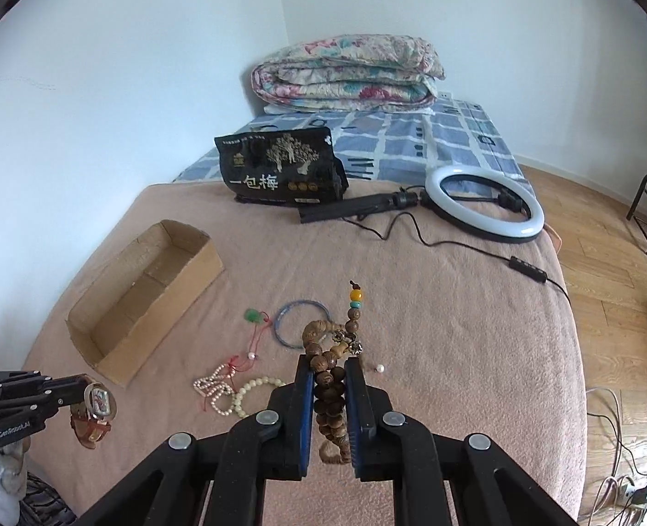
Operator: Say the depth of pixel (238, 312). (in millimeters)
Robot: 367 mm.
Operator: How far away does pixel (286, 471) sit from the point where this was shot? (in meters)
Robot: 0.058 m.
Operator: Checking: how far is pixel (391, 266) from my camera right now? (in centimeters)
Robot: 39.5 cm.
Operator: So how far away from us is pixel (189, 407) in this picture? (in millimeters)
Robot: 274 mm.
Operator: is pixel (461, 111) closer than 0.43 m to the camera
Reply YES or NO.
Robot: NO.
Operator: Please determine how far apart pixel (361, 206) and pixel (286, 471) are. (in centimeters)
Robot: 44.8 cm.
